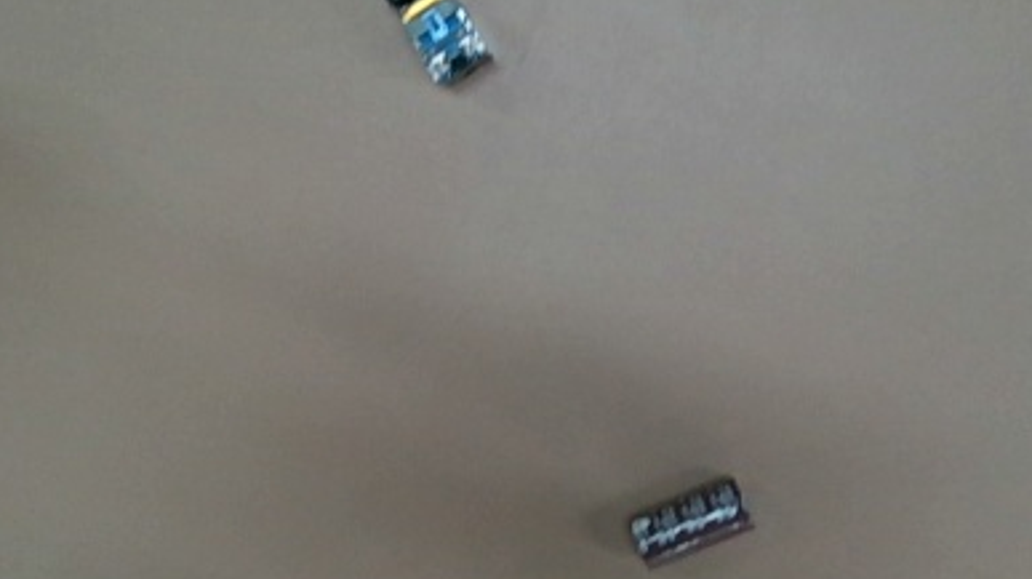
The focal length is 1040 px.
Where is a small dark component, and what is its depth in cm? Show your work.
Position in the image: (686, 524)
Edge pixels: (632, 546), (743, 498)
Size in pixels = sqrt((743 - 632)**2 + (546 - 498)**2) = 121 px
Physical size ~ 6.4 cm
Distance = focal length * physical size / size in pixels = 1040 * 6.4 / 121 = 55.0 cm
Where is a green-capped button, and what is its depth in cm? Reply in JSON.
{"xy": [420, 4], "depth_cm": 51.6}
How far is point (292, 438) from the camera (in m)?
0.583
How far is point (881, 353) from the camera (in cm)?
55.1
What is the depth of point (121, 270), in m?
0.578
